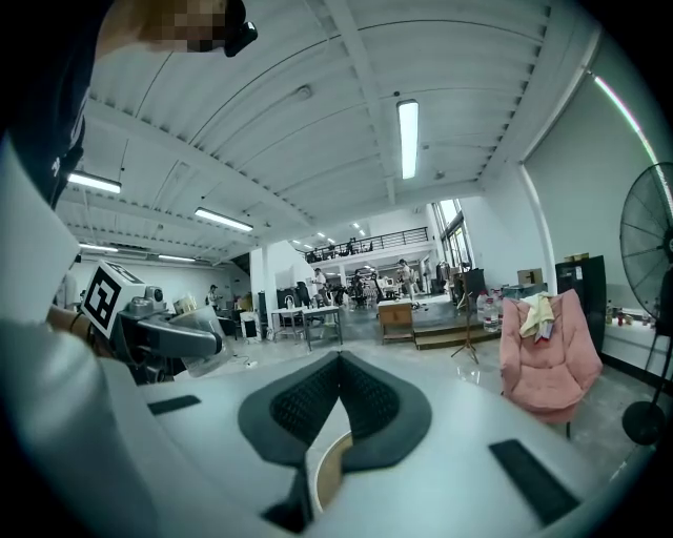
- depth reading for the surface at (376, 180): 256 cm.
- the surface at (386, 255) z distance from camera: 523 cm.
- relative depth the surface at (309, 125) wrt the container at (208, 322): 124 cm.
